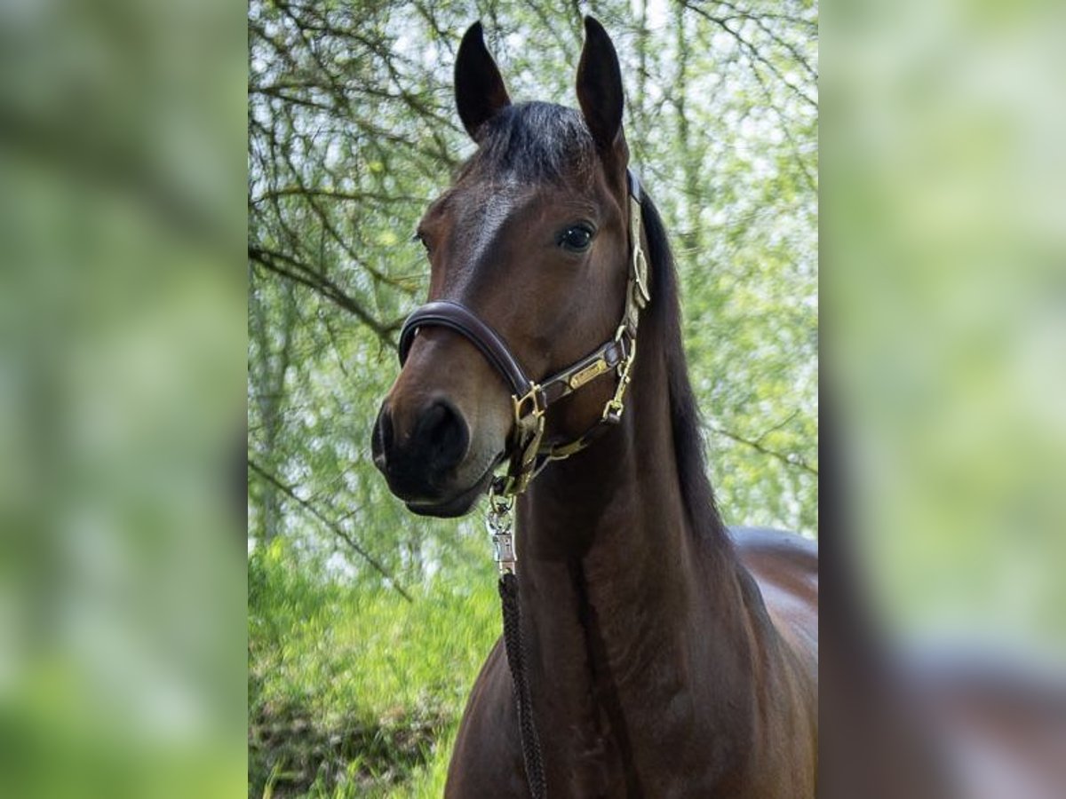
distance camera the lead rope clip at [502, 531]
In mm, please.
The depth is 2173 mm.
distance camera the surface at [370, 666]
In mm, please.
The depth is 2956 mm.
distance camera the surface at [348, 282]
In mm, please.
The depth is 3011 mm.
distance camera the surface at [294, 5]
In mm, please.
The depth is 2887 mm.
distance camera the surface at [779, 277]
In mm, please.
The depth is 2747 mm.
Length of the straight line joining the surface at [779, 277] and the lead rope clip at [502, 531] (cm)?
About 83.6 cm, straight-line.
